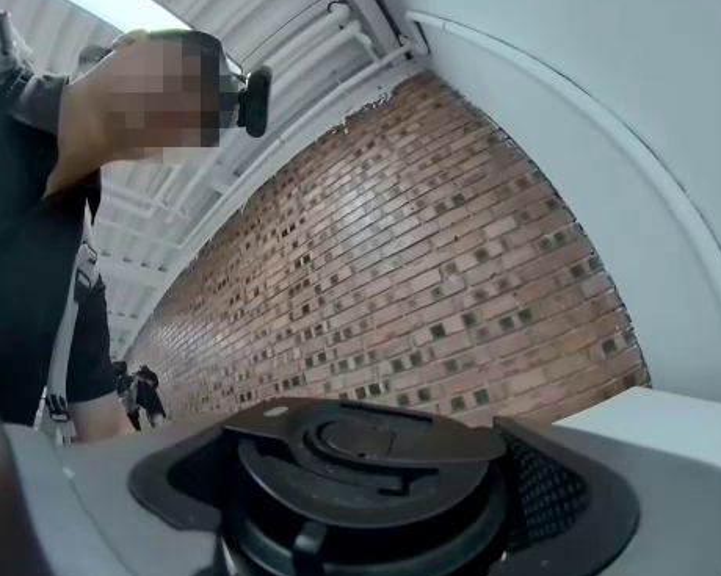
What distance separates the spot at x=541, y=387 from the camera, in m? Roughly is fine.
0.54 m
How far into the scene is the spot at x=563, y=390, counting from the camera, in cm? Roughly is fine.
50 cm
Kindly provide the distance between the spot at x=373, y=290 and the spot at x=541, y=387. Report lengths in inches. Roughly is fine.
25 in
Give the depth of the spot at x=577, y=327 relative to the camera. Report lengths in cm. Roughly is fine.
52 cm
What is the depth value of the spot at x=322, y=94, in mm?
1465 mm
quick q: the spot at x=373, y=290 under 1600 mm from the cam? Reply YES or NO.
YES
